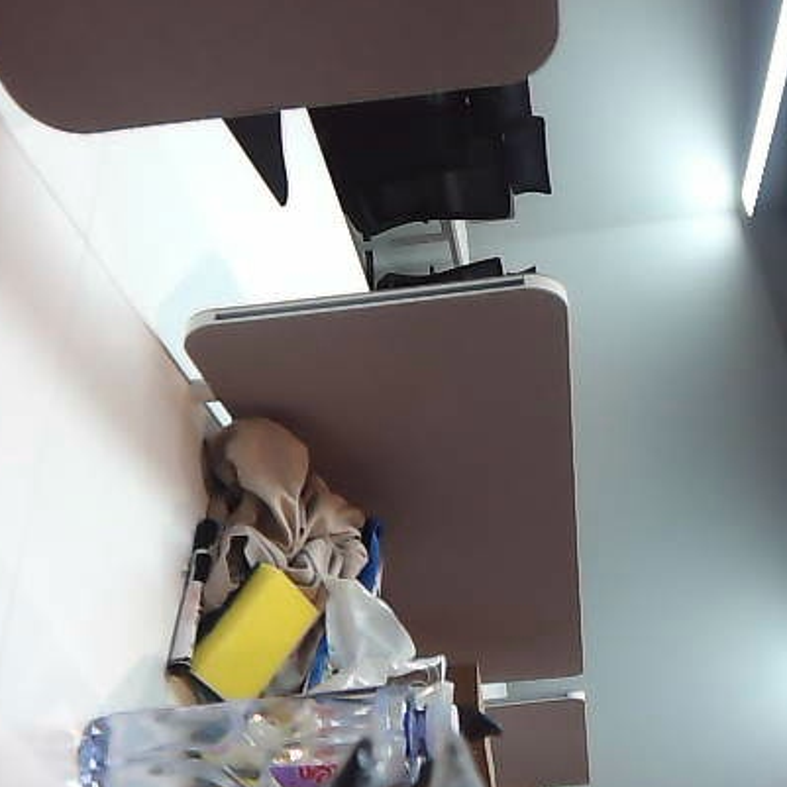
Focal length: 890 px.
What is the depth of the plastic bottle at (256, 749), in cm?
55.5
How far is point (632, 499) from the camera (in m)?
5.22
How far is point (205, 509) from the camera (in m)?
0.80
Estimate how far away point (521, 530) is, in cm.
109.7
